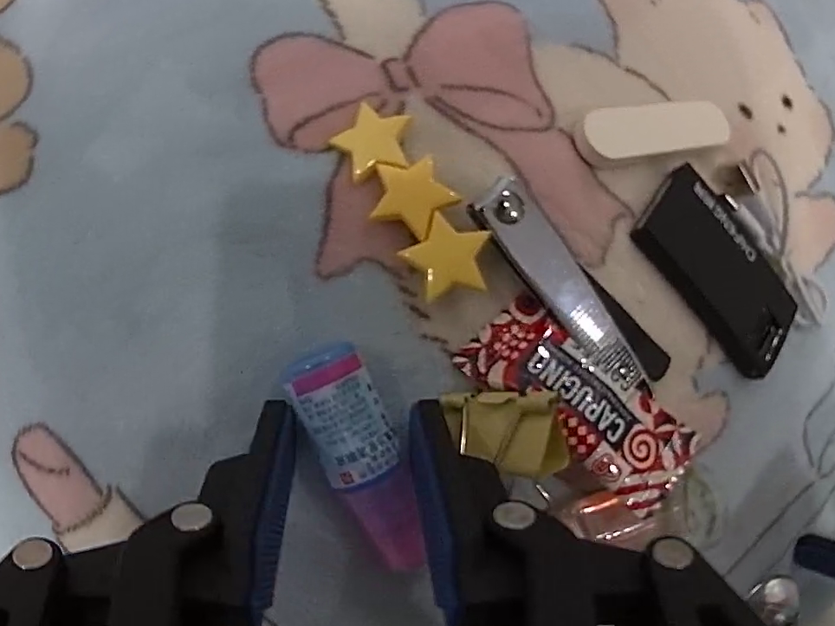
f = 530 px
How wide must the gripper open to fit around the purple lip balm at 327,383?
1.6cm
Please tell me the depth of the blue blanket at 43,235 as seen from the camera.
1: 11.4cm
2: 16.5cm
1
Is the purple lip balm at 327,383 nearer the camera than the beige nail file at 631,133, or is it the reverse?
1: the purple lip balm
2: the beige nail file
1
